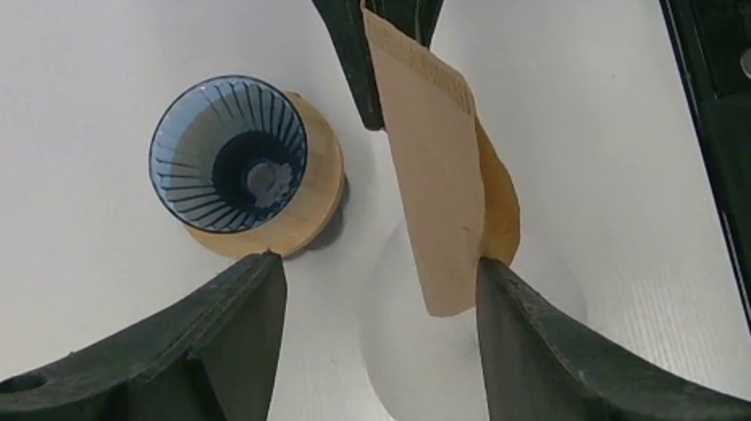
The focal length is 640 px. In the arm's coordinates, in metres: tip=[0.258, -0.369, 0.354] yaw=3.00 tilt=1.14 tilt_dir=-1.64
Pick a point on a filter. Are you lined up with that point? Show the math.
Filter: pixel (231, 141)
Where the gripper would land if lowered straight down: (462, 325)
Offset right in the image ≈ -0.147 m
Offset up in the image ≈ 0.115 m
Image right, in the arm's axes = (cos(yaw), sin(yaw)) = (cos(3.00), sin(3.00)) = (-0.990, 0.141)
Image up, in the arm's axes = (-sin(yaw), cos(yaw)) = (-0.141, -0.990)
Move = offset right × image right + offset up × image up = -0.147 × (-0.990, 0.141) + 0.115 × (-0.141, -0.990) = (0.129, -0.135) m
Goal = tip + move = (0.258, -0.369) + (0.129, -0.135) = (0.387, -0.504) m
Distance to move = √(0.129² + (-0.135)²) = 0.187 m
Lined up (within 0.02 m)? 0.187 ≥ 0.02, so no
